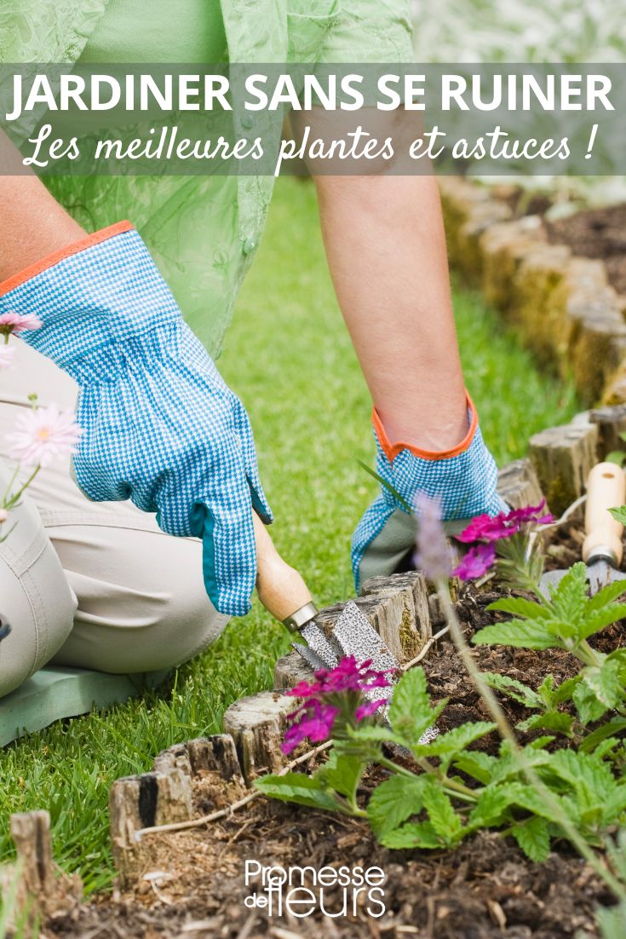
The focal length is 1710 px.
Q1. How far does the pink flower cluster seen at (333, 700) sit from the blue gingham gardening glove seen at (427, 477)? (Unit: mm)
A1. 363

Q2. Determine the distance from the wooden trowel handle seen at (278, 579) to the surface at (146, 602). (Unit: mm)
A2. 202

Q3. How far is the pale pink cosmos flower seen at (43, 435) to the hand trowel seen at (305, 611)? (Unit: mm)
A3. 281

